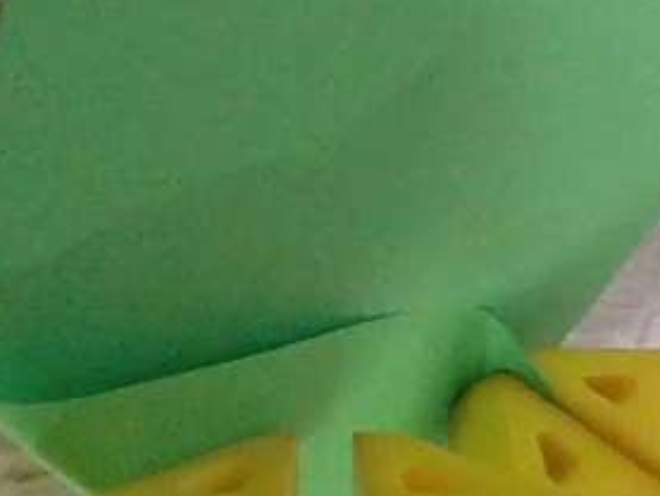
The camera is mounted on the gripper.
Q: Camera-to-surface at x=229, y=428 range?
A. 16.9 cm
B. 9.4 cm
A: B.
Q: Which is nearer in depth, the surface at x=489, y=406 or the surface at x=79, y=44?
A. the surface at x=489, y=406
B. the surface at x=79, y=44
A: B.
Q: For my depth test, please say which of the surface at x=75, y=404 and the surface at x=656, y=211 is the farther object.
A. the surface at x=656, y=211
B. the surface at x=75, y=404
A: A.
